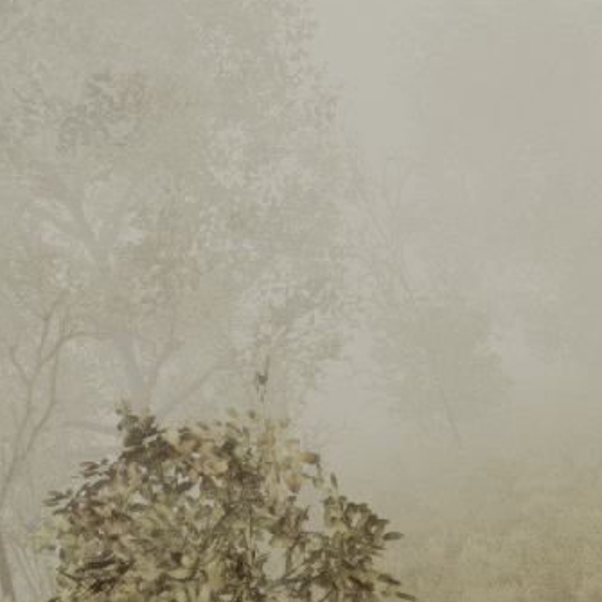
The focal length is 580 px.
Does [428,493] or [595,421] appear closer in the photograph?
[428,493]

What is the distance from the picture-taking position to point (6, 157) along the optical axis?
31.0ft

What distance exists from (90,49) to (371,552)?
11.3 m

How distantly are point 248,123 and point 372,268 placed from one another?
5.46 m

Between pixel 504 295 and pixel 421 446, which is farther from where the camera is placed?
pixel 504 295

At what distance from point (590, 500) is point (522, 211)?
22.6 m

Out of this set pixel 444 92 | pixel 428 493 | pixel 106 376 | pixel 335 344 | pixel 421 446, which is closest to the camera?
pixel 428 493

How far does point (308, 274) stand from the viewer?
1685cm

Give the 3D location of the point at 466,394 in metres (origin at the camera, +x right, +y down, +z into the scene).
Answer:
(5.93, 3.32, 20.46)

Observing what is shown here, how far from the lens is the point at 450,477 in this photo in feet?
44.7

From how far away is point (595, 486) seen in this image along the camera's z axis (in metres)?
10.1

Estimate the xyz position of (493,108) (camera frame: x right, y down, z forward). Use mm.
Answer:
(8833, -8821, 25918)

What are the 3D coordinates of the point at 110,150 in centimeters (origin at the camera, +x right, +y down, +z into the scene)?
(-459, -367, 1396)

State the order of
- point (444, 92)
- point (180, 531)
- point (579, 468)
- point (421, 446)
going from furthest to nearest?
point (444, 92) → point (421, 446) → point (579, 468) → point (180, 531)

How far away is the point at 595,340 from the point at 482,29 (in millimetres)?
15242

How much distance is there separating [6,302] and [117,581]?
10.5 meters

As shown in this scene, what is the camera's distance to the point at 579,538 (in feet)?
26.2

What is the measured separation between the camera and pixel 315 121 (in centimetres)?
1337

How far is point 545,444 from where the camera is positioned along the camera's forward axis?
13.3m

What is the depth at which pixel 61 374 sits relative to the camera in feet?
56.3

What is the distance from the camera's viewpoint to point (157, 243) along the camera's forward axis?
11.5m

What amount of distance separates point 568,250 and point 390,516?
1475 centimetres

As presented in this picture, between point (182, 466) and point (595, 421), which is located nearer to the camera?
point (182, 466)
